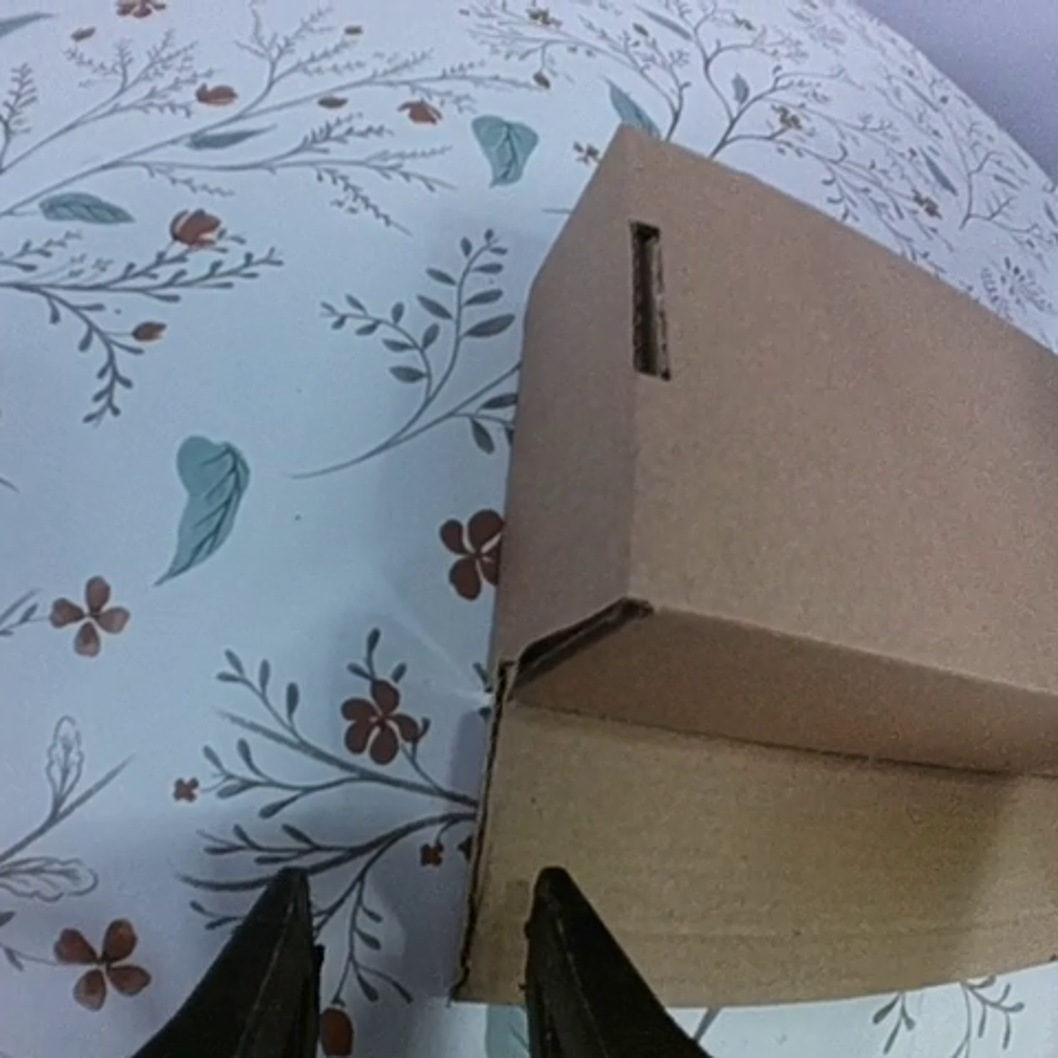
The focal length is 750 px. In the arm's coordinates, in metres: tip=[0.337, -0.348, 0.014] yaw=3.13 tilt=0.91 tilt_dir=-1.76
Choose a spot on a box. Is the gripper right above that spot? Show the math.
Box: at (812, 651)
Spot straight below the gripper: (402, 900)
Gap right in the picture ≈ 0.042 m
Gap up in the picture ≈ 0.028 m
Picture right, in the arm's axes = (cos(yaw), sin(yaw)) = (cos(3.13), sin(3.13)) = (-1.000, 0.012)
Picture up, in the arm's axes = (-sin(yaw), cos(yaw)) = (-0.012, -1.000)
Move = gap right * picture right + gap up * picture up = 0.042 * (-1.000, 0.012) + 0.028 * (-0.012, -1.000) = (-0.042, -0.027) m
Target = tip + move = (0.337, -0.348) + (-0.042, -0.027) = (0.295, -0.375) m
Distance to move = sqrt((-0.042)^2 + (-0.027)^2) = 0.050 m
Lined up (within 0.02 m)? 0.050 >= 0.02, so no
